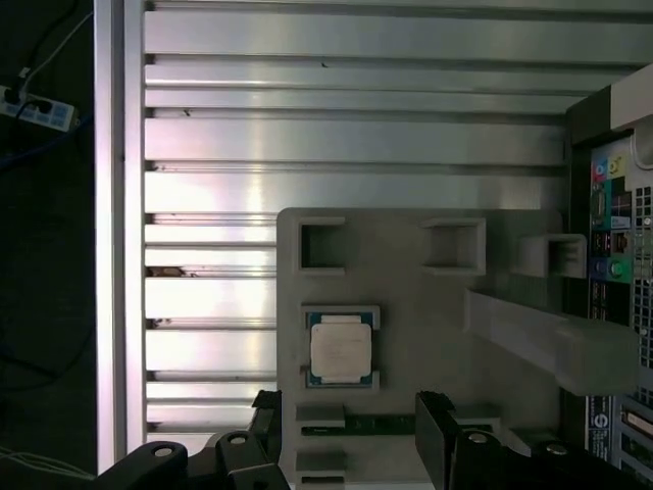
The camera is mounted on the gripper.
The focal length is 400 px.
Depth reading at pixel column 596, row 259? I need it in inches. Format: JSON
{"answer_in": 11.3}
As seen in the photo, which lies farther from the camera: pixel column 575, row 263 or pixel column 82, row 239? Format: JSON
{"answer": "pixel column 82, row 239"}
Estimate how far from the lens pixel column 78, row 169 is. I need it in inches. Format: JSON
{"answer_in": 42.8}
Depth of pixel column 391, row 364 from the viewer? I need it in inches. Format: JSON
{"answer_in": 11.9}
